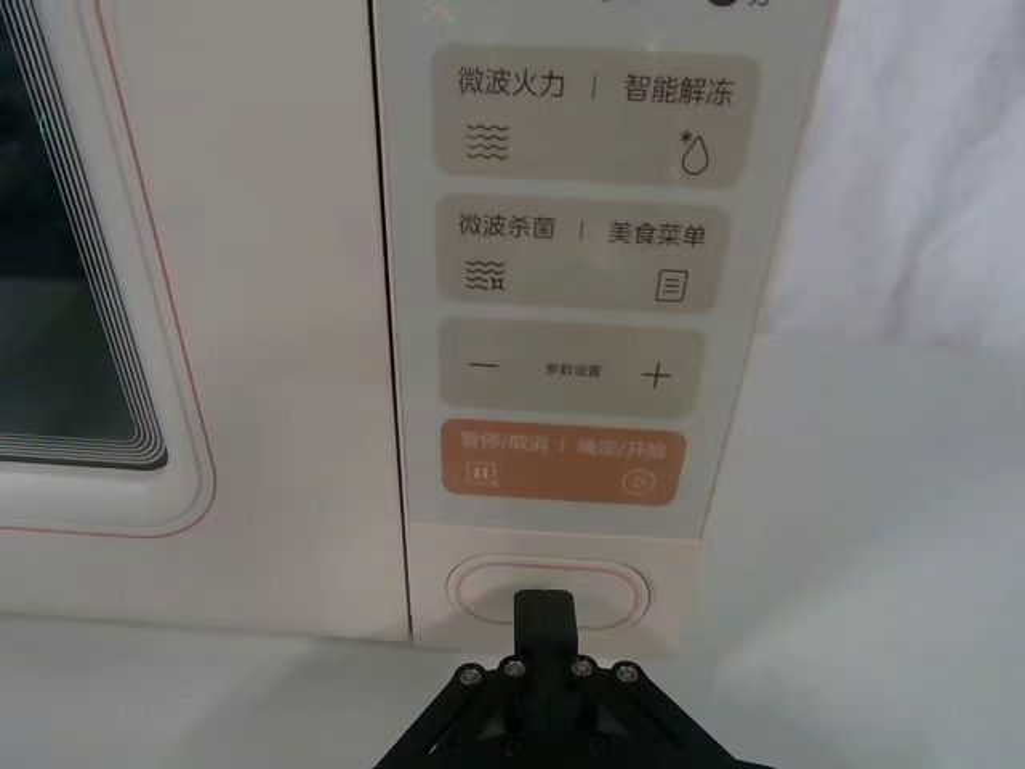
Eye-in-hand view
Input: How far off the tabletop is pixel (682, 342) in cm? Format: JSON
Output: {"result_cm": 12.3}
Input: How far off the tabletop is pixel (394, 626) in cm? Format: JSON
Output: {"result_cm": 2.1}
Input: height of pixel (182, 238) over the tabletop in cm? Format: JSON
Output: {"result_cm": 13.9}
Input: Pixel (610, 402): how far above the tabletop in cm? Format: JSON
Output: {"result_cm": 10.7}
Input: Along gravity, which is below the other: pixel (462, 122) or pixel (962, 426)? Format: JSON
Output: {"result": "pixel (962, 426)"}
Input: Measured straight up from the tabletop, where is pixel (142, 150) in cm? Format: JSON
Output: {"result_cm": 15.6}
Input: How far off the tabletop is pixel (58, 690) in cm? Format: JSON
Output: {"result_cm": 0.0}
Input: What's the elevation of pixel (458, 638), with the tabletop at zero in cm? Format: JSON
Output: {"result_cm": 1.9}
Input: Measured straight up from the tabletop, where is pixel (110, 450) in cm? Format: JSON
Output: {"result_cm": 7.6}
